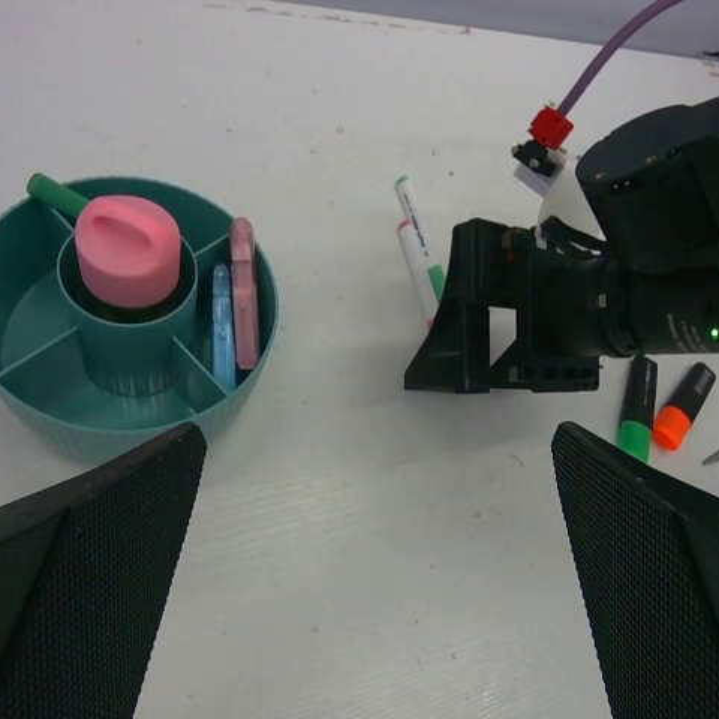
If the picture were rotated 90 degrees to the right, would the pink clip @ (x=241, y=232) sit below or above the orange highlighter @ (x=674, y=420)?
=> above
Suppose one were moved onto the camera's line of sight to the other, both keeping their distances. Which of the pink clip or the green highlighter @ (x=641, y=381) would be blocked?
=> the green highlighter
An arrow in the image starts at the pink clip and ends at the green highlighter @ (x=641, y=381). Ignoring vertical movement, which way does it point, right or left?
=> right
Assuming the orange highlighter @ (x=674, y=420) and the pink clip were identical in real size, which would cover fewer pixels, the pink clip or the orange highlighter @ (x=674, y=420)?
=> the orange highlighter
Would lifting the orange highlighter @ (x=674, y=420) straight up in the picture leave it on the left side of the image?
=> no
